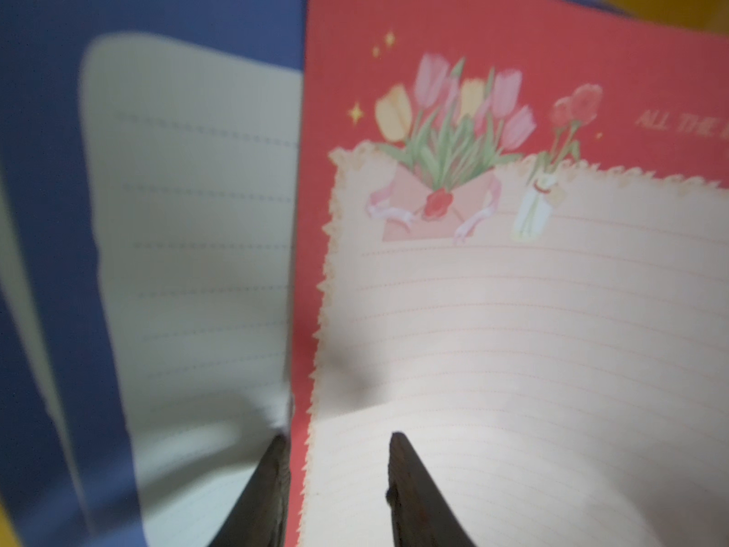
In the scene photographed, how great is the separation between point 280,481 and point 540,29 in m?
0.115

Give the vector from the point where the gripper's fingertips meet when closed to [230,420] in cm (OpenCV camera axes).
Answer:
(-2.7, -1.4, -1.8)

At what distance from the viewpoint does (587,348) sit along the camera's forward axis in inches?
4.48

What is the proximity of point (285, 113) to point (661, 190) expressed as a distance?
10.2cm

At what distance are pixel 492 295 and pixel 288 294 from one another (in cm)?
6.1

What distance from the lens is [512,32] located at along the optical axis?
64 millimetres

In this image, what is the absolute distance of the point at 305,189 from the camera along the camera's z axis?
0.062 metres

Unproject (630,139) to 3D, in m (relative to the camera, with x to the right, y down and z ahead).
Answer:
(0.067, -0.032, 0.083)

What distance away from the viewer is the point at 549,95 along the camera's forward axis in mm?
72

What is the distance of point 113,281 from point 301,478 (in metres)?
0.085

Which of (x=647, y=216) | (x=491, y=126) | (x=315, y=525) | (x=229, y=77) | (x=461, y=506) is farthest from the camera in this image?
(x=461, y=506)

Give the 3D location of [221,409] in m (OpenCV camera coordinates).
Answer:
(-0.036, 0.032, 0.074)

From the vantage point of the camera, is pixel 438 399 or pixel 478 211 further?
pixel 438 399

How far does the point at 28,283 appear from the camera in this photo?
1.80 inches

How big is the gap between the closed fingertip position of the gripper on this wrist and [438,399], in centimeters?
3.9

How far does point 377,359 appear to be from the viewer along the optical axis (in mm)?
92

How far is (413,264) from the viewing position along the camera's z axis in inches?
3.17

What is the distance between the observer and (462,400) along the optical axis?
4.64 inches

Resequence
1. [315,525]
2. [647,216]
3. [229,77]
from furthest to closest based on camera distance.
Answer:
[315,525]
[647,216]
[229,77]

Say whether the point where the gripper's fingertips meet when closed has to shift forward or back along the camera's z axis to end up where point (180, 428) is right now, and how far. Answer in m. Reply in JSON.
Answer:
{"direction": "back", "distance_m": 0.025}

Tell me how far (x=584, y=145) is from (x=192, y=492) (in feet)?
0.437

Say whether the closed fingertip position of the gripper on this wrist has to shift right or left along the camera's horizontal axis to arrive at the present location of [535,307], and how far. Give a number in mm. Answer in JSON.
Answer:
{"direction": "right", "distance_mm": 62}

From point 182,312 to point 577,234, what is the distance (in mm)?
105

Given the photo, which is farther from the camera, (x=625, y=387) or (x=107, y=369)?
(x=625, y=387)

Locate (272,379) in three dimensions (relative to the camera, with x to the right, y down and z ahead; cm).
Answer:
(-2.4, 2.6, 7.9)

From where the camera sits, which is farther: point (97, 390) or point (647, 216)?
point (647, 216)

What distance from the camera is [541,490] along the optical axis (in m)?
0.142
